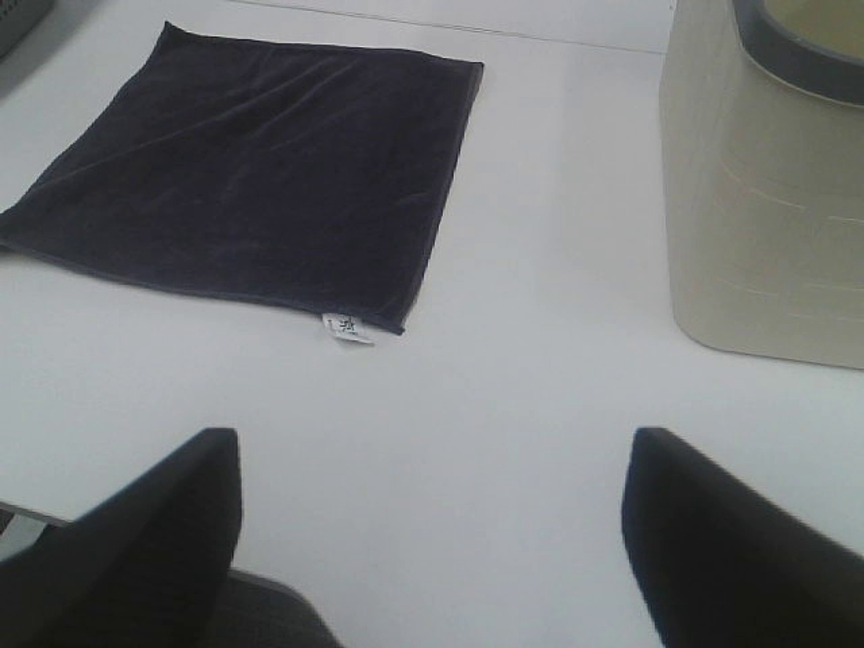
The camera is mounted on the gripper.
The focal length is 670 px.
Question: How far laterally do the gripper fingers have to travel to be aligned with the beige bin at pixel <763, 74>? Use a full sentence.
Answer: To be in line with the beige bin at pixel <763, 74>, the fingertips should slide 5.8 inches right.

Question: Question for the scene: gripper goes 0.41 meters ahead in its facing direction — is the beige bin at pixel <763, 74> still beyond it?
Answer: No.

